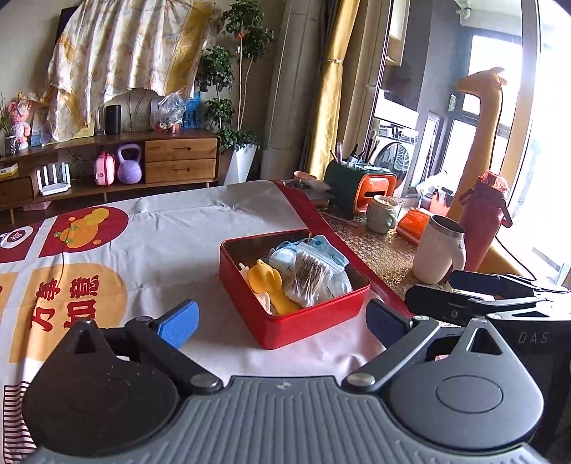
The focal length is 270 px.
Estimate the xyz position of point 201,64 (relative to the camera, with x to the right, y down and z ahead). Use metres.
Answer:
(-0.563, -1.194, 1.502)

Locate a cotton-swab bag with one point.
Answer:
(310,281)

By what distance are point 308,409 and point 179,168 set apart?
5.984 feet

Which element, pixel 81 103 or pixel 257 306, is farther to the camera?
pixel 81 103

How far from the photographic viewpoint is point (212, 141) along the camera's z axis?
5.535ft

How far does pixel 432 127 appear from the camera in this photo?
235.1 cm

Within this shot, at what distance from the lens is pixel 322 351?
13.25 inches

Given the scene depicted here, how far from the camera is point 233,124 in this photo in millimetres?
1839

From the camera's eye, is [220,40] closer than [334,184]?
No

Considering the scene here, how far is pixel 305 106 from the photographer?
5.770ft

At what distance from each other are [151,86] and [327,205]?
4.874 ft

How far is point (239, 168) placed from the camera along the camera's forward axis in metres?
1.897

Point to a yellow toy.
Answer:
[271,285]

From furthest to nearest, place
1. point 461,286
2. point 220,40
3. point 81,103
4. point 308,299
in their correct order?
point 220,40
point 81,103
point 308,299
point 461,286

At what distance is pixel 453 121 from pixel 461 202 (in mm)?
2756

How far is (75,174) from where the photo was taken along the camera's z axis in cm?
150.1

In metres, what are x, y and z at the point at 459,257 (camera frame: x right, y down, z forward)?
(0.341, 0.038, 0.436)

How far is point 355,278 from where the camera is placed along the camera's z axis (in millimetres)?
415

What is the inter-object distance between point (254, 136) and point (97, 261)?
1.660m
